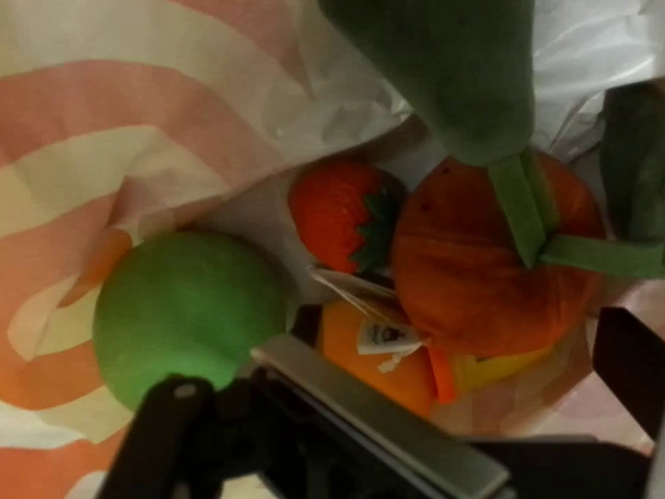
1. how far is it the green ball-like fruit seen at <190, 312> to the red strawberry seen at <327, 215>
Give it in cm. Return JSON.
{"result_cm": 6.7}
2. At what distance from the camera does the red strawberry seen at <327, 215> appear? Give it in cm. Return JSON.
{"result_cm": 20.4}
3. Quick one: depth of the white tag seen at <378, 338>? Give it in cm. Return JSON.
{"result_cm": 22.0}
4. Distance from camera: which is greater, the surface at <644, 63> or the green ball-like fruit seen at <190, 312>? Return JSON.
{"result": "green ball-like fruit seen at <190, 312>"}
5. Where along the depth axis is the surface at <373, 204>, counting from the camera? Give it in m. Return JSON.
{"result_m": 0.203}
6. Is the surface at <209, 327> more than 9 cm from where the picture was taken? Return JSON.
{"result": true}
